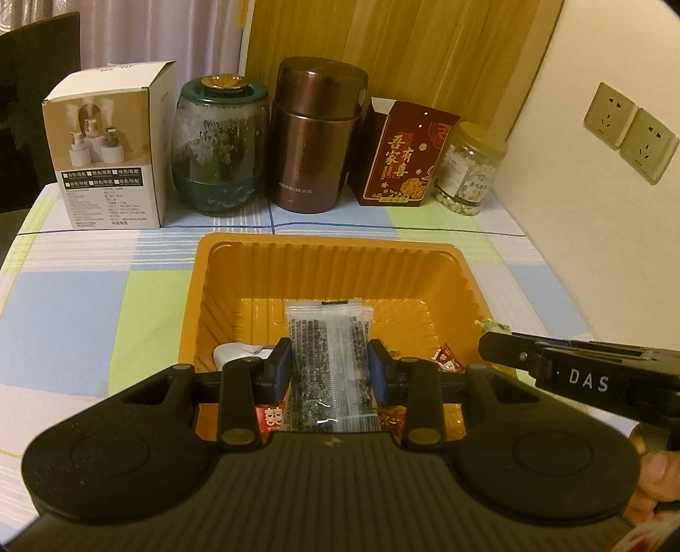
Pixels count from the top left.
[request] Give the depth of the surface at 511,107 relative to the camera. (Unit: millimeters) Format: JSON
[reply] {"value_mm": 478}
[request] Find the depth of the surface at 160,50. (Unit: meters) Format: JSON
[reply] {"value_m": 0.852}
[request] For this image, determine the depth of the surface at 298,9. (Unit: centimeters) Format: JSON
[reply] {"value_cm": 30.1}
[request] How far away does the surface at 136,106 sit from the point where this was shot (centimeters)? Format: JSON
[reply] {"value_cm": 23.4}
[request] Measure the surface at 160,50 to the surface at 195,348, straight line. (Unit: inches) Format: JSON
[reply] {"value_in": 48.1}
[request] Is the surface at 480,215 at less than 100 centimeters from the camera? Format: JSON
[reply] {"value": true}
